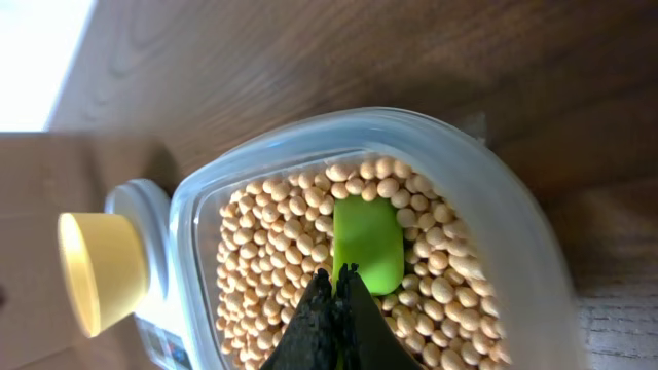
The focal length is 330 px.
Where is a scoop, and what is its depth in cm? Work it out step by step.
Pixel: (368, 247)
Opposite edges: (334, 245), (402, 245)
Size in the image = 402 - 334 = 68 px
Physical size: about 2.2 cm
Depth = focal length * physical size / size in the image = 330 * 2.2 / 68 = 10.7 cm
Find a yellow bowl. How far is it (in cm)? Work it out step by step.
Pixel: (101, 250)
Opposite edges: (93, 214), (117, 321)
Size in the image = sqrt((117 - 93)^2 + (321 - 214)^2) = 110 px
Physical size: about 10.0 cm
Depth = focal length * physical size / size in the image = 330 * 10.0 / 110 = 30.0 cm
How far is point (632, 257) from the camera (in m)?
0.102
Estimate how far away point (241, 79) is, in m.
0.234
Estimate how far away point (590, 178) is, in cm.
10.6
